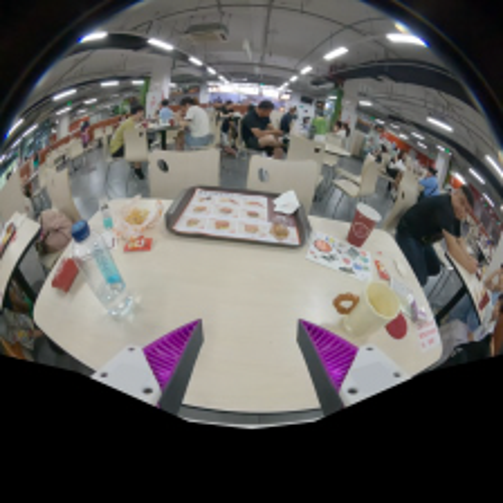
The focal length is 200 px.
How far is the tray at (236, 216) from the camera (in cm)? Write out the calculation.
Real size ≈ 42.4 cm
Edge pixels: (169, 208), (308, 222)
Apparent size = √((308 − 169)² + (222 − 208)²) = 140 px
Distance from the camera = focal length × real size ÷ apparent size = 200 × 42.4 ÷ 140 = 60.6 cm
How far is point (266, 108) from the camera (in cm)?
205.6
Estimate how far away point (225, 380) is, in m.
0.27
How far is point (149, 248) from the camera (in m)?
0.46
